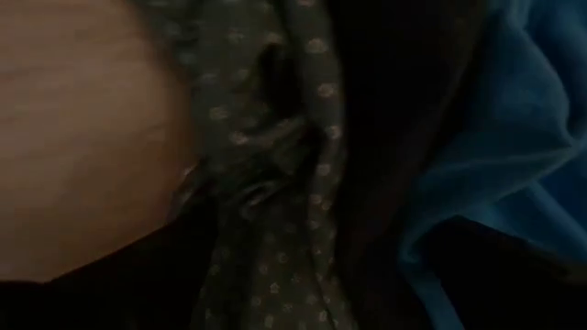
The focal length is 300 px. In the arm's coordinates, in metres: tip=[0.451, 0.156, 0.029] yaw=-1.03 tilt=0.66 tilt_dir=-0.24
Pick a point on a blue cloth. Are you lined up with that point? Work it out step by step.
Blue cloth: pixel (523, 137)
Spot straight below the gripper: (323, 219)
Gap right in the picture ~ 0.041 m
Gap up in the picture ~ 0.026 m
Picture right, in the arm's axes = (cos(yaw), sin(yaw)) = (cos(-1.03), sin(-1.03)) = (0.515, -0.857)
Picture up, in the arm's axes = (-sin(yaw), cos(yaw)) = (0.857, 0.515)
Move = gap right * picture right + gap up * picture up = 0.041 * (0.515, -0.857) + 0.026 * (0.857, 0.515) = (0.043, -0.022) m
Target = tip + move = (0.451, 0.156) + (0.043, -0.022) = (0.494, 0.134) m
Distance to move = sqrt(0.043**2 + (-0.022)**2) = 0.048 m
Lined up (within 0.02 m)? 0.048 >= 0.02, so no
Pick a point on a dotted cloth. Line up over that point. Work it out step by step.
Dotted cloth: pixel (293, 183)
Spot straight below the gripper: (323, 219)
Gap right in the picture ~ -0.013 m
Gap up in the picture ~ 0.013 m
Picture right, in the arm's axes = (cos(yaw), sin(yaw)) = (cos(-1.03), sin(-1.03)) = (0.515, -0.857)
Picture up, in the arm's axes = (-sin(yaw), cos(yaw)) = (0.857, 0.515)
Move = gap right * picture right + gap up * picture up = -0.013 * (0.515, -0.857) + 0.013 * (0.857, 0.515) = (0.004, 0.018) m
Target = tip + move = (0.451, 0.156) + (0.004, 0.018) = (0.455, 0.174) m
Distance to move = sqrt(0.004**2 + 0.018**2) = 0.018 m
Lined up before moving (within 0.02 m)? 0.018 < 0.02, so yes
